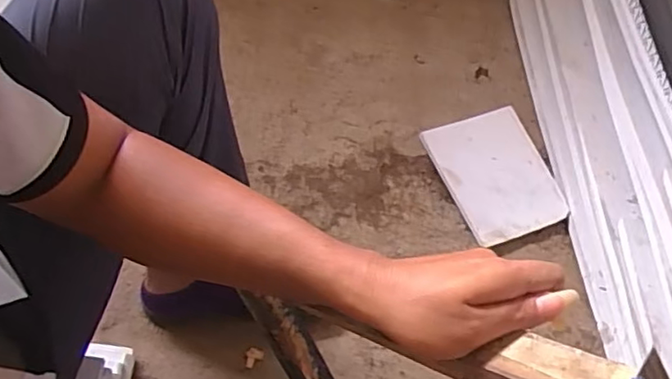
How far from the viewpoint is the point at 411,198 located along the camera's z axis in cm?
96.6

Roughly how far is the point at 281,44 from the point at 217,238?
0.716m

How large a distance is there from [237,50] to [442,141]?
0.399m

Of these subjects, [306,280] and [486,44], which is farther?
[486,44]

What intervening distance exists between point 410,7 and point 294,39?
0.246 metres

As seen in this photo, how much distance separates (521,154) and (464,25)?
0.979ft

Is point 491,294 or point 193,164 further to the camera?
point 193,164

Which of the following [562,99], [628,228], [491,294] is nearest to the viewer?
[491,294]

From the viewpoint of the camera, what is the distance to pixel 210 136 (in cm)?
60.7

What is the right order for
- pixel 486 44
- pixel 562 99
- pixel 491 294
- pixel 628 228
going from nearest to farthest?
pixel 491 294 → pixel 628 228 → pixel 562 99 → pixel 486 44

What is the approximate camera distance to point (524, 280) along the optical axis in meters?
0.380

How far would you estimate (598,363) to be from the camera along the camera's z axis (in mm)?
339

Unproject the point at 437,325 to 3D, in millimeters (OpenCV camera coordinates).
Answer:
(64, 85, 373)

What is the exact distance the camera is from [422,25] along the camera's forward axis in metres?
1.138

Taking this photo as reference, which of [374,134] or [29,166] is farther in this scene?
[374,134]

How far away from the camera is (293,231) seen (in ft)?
1.378

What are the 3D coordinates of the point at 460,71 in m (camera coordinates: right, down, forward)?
(0.229, -0.216, 1.090)

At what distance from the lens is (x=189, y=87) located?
53.9 centimetres

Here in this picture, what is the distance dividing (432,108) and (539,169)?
0.210 metres

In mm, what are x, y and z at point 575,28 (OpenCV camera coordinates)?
(424, -285, 1051)

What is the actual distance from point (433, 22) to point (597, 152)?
403mm

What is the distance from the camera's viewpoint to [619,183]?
897 millimetres

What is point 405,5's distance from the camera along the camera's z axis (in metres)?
1.155
